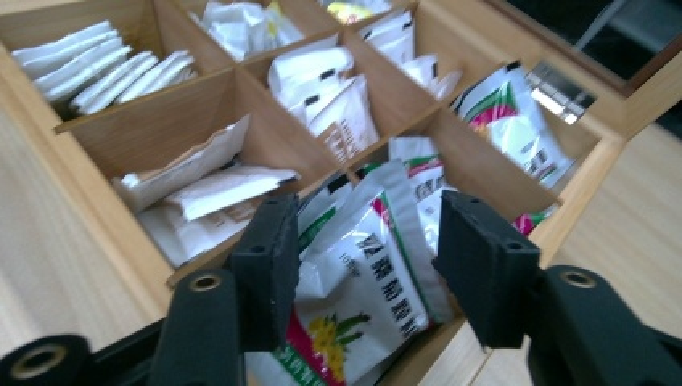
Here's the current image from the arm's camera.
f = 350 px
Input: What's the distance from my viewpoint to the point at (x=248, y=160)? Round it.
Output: Close to 19 centimetres.
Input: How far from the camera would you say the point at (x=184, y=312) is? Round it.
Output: Estimated at 6 centimetres.
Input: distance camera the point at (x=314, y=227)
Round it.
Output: Maybe 12 centimetres.
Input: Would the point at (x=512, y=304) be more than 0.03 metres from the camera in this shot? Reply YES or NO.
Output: YES
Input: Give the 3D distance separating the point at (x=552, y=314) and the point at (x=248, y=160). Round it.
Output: About 16 centimetres apart.
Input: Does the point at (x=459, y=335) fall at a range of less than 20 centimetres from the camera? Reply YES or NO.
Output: YES
